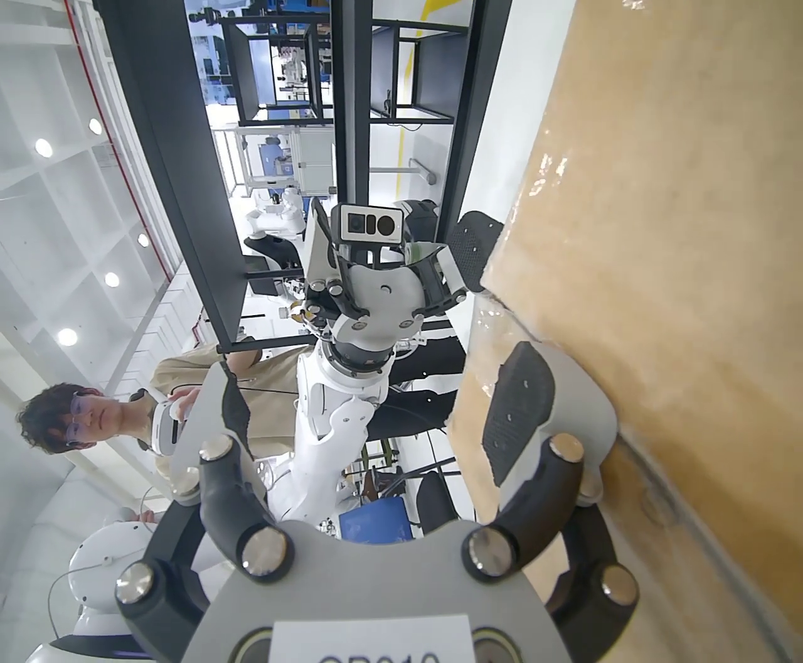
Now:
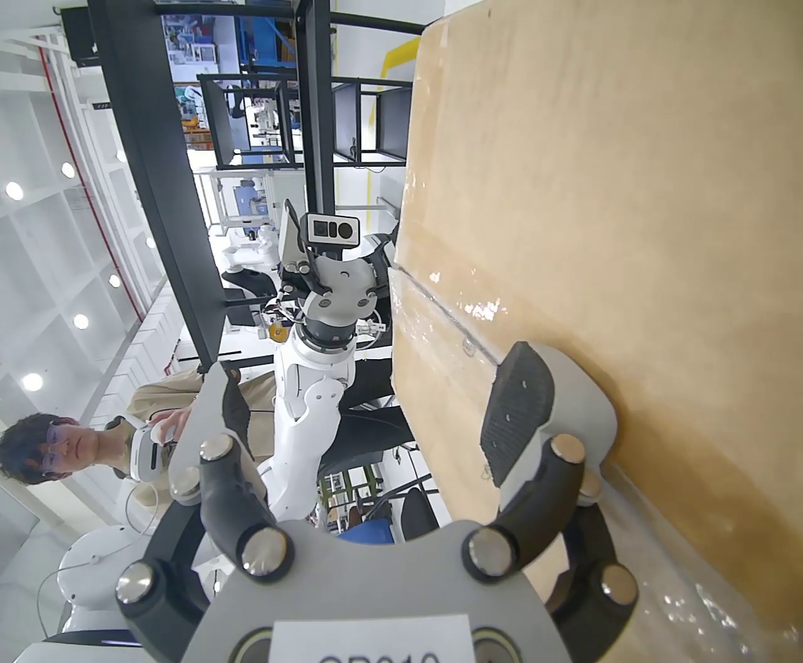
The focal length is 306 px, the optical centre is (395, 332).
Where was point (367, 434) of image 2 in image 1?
[391, 420]
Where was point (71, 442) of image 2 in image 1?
[94, 413]
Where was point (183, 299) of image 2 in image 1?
[200, 280]
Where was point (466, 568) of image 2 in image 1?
on the gripper
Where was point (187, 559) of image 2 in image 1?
on the gripper
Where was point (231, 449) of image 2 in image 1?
on the gripper
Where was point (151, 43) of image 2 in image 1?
out of view
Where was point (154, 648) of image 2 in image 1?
on the gripper
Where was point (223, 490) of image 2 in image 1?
on the gripper
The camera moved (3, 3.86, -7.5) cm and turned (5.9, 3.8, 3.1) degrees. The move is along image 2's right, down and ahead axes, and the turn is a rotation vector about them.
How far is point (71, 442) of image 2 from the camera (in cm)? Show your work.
Same point in image 1: (94, 413)
Lens distortion: too large to triangulate
Estimated depth ≈ 73.4 cm
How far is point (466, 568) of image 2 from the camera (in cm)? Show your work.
Same point in image 1: it moves with the camera, so can't triangulate
Estimated depth ≈ 5.5 cm
